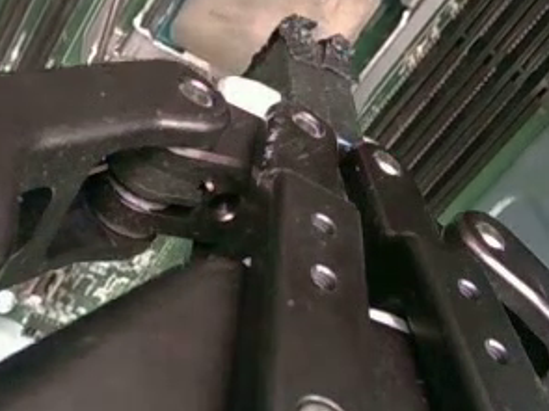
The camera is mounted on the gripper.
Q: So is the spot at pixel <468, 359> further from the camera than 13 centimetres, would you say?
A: no
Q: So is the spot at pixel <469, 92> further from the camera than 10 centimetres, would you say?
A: yes
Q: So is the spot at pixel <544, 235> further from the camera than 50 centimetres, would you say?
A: no
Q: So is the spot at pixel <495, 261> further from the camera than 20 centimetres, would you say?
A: no
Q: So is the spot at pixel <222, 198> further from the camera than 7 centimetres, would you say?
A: yes
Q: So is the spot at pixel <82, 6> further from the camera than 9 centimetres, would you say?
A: yes
